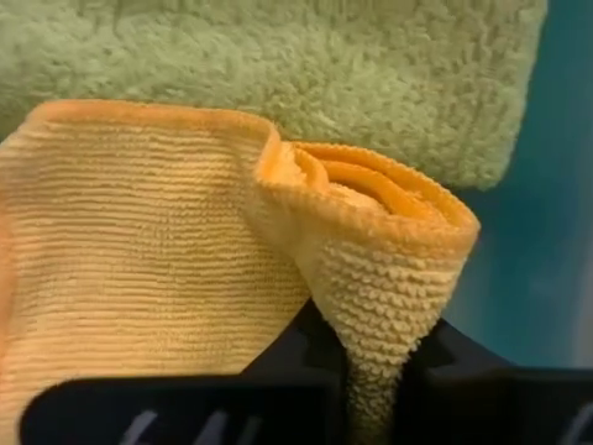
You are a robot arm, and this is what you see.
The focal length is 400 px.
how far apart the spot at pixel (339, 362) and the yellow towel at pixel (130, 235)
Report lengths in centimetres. 7.5 centimetres
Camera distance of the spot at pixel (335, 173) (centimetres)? 10.1 centimetres
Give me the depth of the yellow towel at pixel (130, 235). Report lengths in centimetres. 11.3 centimetres
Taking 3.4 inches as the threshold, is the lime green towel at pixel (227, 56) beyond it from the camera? yes
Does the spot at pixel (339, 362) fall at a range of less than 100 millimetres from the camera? yes
